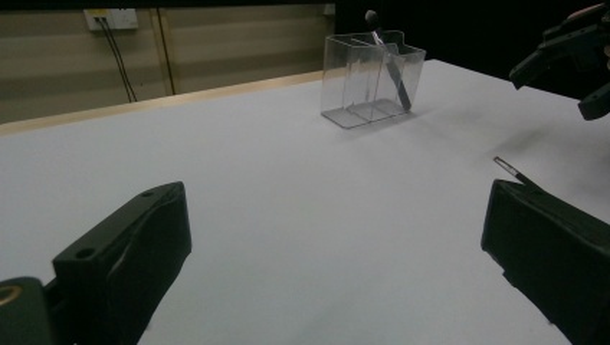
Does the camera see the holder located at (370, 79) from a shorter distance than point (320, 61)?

Yes.

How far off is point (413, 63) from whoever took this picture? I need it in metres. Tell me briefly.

Somewhere near 0.399 m.

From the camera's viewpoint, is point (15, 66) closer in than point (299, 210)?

No.

